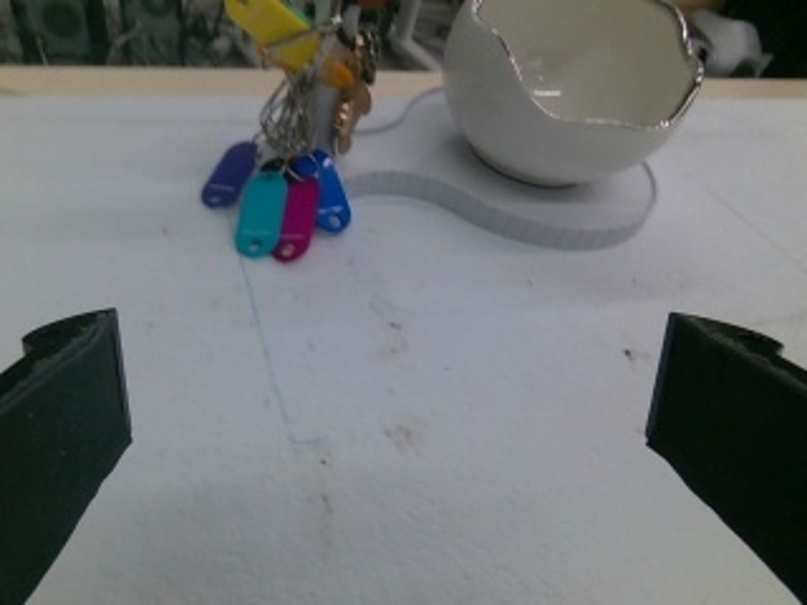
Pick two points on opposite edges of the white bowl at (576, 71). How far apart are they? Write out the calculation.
True size ≈ 12.8 cm
Edge pixels: (445, 93), (694, 93)
Apparent size = 694 - 445 = 249 px
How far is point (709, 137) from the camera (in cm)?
44.2
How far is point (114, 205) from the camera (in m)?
0.28
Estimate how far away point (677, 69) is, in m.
0.30
